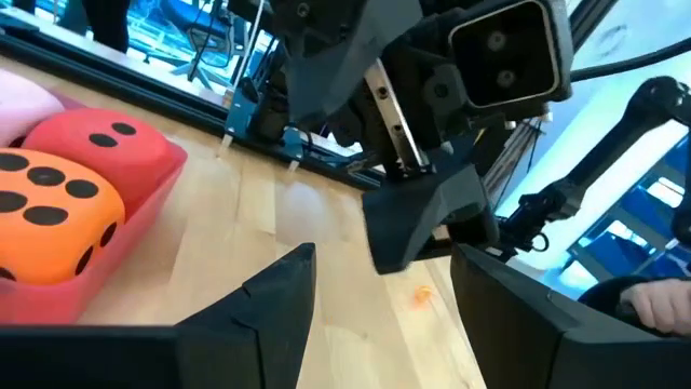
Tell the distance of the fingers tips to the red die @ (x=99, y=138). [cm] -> 24.8 cm
